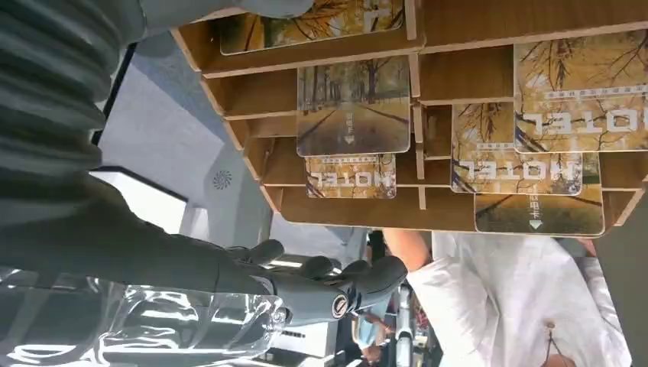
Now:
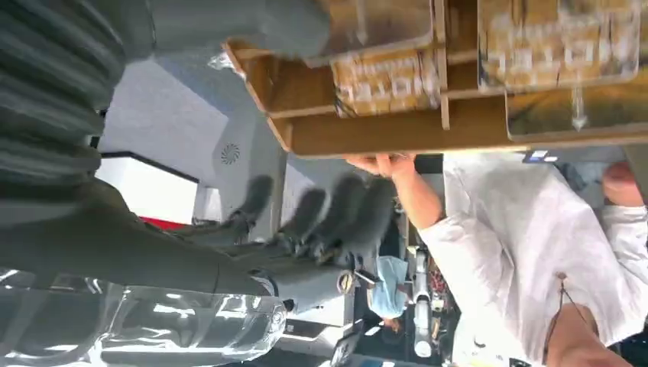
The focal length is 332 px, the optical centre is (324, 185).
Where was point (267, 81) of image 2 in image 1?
[263, 155]
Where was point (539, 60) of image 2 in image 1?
[502, 171]
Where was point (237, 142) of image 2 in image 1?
[230, 169]
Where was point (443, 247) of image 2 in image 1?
[428, 290]
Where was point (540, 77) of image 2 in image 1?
[503, 185]
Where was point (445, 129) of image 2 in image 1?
[421, 209]
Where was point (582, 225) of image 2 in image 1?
[566, 276]
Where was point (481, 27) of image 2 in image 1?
[454, 138]
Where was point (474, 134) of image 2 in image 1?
[448, 217]
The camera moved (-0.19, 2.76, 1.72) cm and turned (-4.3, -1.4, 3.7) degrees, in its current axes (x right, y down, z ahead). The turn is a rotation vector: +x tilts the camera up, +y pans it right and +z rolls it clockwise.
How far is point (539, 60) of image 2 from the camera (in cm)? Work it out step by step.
In image 1: (502, 171)
Lens distortion: small
With the camera's turn undone = (502, 171) rotated by (4.3, 1.4, -3.7) degrees = (512, 134)
Disparity in y = 134 - 60 = 74 px
Pixels from centre = 134 - 185 = -51 px
Depth = (focal length × move down - pixels from centre × move ahead) / disparity = (332 × 2.76 - (-51) × 1.72) / 74 = (916.32 - (-87.72)) / 74 = 1004.04 / 74 = 13.6 cm
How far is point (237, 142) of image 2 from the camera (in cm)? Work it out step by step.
In image 1: (230, 169)
Lens distortion: small
With the camera's turn undone = (230, 169) rotated by (4.3, 1.4, -3.7) degrees = (237, 150)
Disparity in y = 150 - 142 = 8 px, too small to triangulate
Depth ≈ 157.0 cm
